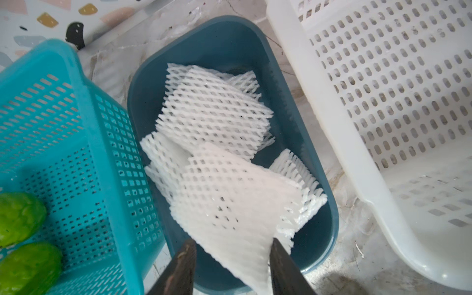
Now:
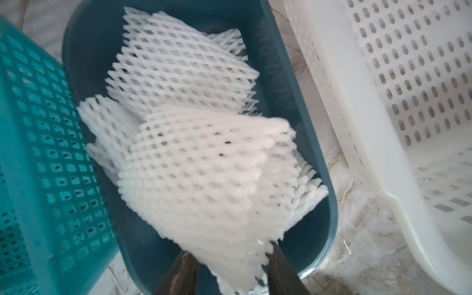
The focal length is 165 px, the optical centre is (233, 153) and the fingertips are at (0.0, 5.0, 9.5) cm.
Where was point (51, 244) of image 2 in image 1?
[129, 234]
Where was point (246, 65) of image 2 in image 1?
[263, 106]
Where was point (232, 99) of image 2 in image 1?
[256, 133]
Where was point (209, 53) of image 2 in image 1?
[236, 100]
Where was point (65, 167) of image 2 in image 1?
[128, 182]
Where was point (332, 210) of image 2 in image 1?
[333, 214]
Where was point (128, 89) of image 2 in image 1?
[174, 127]
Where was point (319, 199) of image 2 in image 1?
[319, 205]
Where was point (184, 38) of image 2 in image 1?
[216, 88]
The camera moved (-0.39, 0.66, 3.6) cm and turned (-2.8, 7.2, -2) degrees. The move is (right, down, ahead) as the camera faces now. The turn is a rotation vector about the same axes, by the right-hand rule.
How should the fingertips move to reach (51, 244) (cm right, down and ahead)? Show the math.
Match in image 1: (129, 234)
Lens distortion: small
Without the rotation = (129, 234) rotated by (2.8, -7.2, 2) degrees = (97, 227)
Shift in x = 97 - 51 = 46 px
Pixels from centre = 97 - 233 = -136 px
Depth = (focal length * move right - pixels from centre * move ahead) / shift = (165 * (-0.39) - (-136) * 3.6) / 46 = (-64.35 - (-489.6)) / 46 = 425.25 / 46 = 9.2 cm
Right of the camera ~ -10.2 cm
Down from the camera ~ 4.8 cm
Offset = (right, down, depth) - fingertips = (-10.2, 4.8, 9.2) - (0.0, 5.0, 9.5) = (-10.2, -0.2, -0.3) cm
Would closing now pinch that exact spot? no
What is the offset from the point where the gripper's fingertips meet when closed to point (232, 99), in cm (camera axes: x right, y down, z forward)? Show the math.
Match in image 1: (256, 133)
Lens distortion: small, but non-square pixels can throw off triangulation
Depth by eye ~ 13.5 cm
Right of the camera ~ 0.0 cm
Down from the camera ~ -4.1 cm
Offset = (right, down, depth) - fingertips = (0.0, -4.1, 13.5) - (0.0, 5.0, 9.5) = (0.0, -9.1, 4.0) cm
Would closing now pinch that exact spot? no
